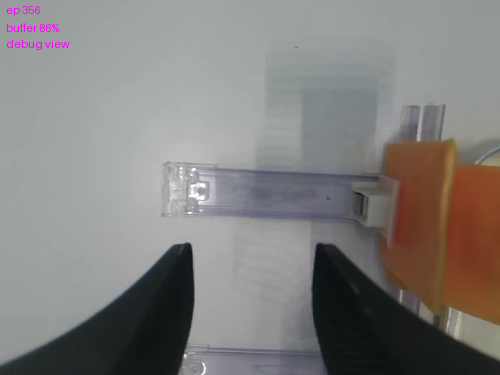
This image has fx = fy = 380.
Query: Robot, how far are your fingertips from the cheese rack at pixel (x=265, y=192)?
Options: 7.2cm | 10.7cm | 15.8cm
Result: 15.8cm
